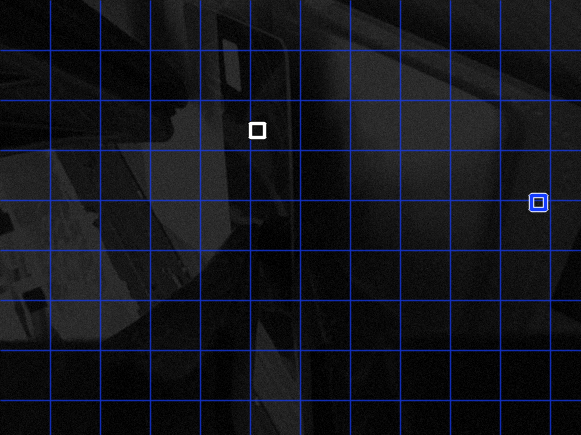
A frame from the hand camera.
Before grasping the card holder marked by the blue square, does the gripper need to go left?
no

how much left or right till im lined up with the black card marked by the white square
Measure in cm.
0.4 left

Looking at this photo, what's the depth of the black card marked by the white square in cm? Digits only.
13.4

